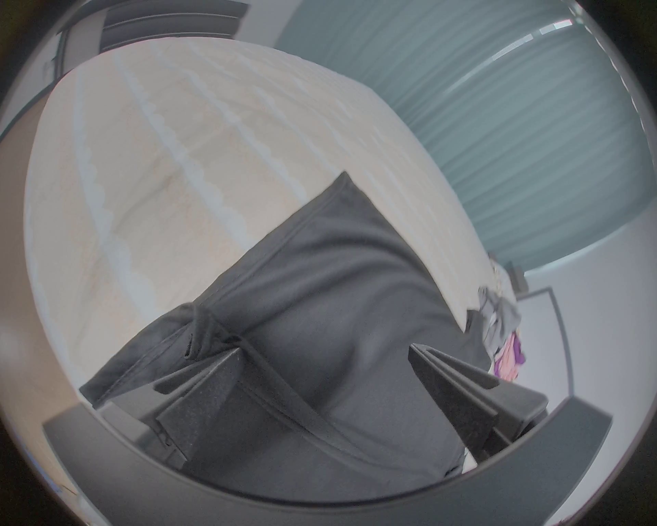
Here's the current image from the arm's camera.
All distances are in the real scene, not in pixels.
Straight-line distance, the spot at 356,378 to the spot at 307,154: 9.8 inches.
The camera is separated from the spot at 258,354 by 4.0 inches.
The spot at 368,386 lies at a distance from the spot at 445,335 of about 7.5 inches.
Looking through the camera, the spot at 332,193 is about 7.7 inches away.
The camera depth at the spot at 209,214 is 4.5 inches.
